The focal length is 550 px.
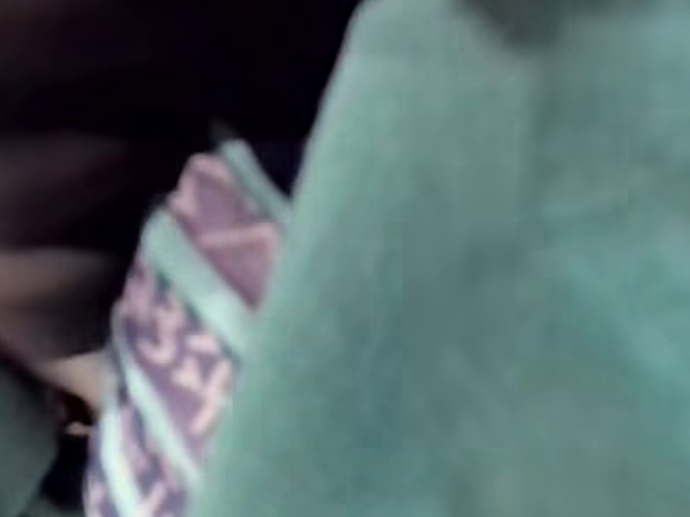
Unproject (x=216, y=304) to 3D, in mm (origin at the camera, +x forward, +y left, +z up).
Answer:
(67, 15, -6)

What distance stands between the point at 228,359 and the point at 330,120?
2.9 centimetres

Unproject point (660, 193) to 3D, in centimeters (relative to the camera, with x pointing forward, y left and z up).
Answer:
(5.8, -3.3, 0.7)

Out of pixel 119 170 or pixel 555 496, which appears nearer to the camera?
pixel 555 496

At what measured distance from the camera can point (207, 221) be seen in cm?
7.1

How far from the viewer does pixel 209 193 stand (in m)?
0.07

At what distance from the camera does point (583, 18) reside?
67mm

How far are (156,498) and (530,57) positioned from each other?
2.72 inches

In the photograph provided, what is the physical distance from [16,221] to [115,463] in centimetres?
3.4

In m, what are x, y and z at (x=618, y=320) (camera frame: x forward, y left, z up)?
(0.053, -0.027, -0.006)

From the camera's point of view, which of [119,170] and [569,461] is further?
[119,170]

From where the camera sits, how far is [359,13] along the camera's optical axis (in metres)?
0.07

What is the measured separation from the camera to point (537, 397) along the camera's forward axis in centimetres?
5.3

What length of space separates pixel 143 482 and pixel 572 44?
0.07 metres

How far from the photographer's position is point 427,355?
5.7 centimetres

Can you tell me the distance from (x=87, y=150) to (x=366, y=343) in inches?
1.50

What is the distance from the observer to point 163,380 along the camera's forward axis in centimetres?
7.1

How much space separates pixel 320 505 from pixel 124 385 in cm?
3.7

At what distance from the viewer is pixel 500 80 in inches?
2.47

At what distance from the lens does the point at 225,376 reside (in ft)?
0.21
